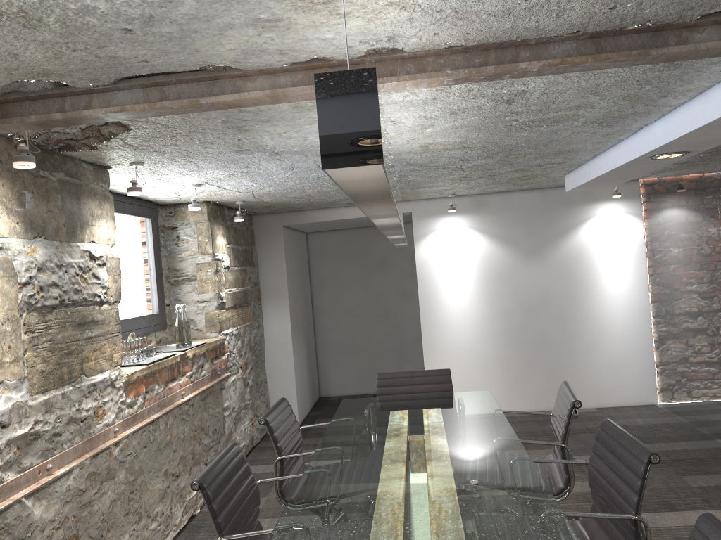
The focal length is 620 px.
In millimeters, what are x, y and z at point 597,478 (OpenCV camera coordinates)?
(905, 798, 2386)

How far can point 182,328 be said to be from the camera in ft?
13.9

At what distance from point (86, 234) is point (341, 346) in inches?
190

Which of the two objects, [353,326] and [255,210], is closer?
[255,210]

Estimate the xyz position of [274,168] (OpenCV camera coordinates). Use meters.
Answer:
(-0.51, -0.60, 3.70)

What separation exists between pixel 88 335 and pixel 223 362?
197cm

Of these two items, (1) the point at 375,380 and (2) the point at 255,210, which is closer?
(2) the point at 255,210

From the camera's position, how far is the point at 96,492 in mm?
2869

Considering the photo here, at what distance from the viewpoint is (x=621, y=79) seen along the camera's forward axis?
237cm

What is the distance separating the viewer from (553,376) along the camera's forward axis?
19.8ft

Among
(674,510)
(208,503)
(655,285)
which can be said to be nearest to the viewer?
(208,503)

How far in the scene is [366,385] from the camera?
7.55m

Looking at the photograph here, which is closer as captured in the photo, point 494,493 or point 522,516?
point 522,516

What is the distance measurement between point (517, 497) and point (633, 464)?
41cm

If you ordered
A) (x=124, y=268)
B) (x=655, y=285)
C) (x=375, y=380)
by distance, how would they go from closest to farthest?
(x=124, y=268) < (x=655, y=285) < (x=375, y=380)

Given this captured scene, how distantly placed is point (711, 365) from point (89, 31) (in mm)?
4843

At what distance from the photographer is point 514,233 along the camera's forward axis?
238 inches

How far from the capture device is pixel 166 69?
1.85 meters

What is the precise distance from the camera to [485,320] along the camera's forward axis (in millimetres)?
6075

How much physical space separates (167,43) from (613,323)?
534 centimetres

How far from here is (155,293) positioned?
4.65 metres

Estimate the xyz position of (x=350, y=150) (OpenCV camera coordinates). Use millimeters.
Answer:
(-11, -138, 720)

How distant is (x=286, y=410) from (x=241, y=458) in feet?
2.69
